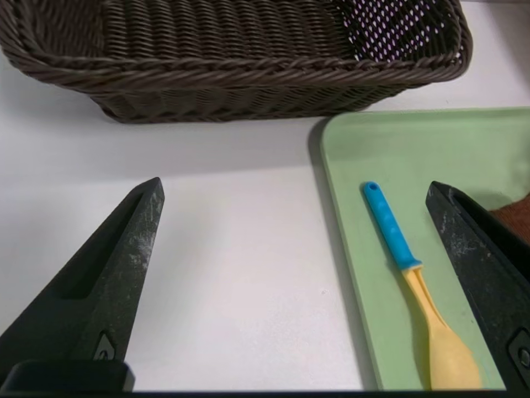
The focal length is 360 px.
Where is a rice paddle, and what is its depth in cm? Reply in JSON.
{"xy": [409, 277], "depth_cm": 26.9}
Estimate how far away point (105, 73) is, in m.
0.189
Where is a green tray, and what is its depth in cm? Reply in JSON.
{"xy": [444, 137], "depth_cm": 34.2}
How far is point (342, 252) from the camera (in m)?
0.281
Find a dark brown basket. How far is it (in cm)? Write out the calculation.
Position in the image: (222, 72)
Endpoints: (9, 61), (470, 61)
Span in pixels = 470 - 9 = 461 px
Physical span ≈ 28.4 cm
Depth = focal length × physical span / span in pixels = 360 × 28.4 / 461 = 22.2 cm
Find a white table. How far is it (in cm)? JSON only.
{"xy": [222, 277], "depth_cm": 25.8}
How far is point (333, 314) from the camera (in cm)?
26.2
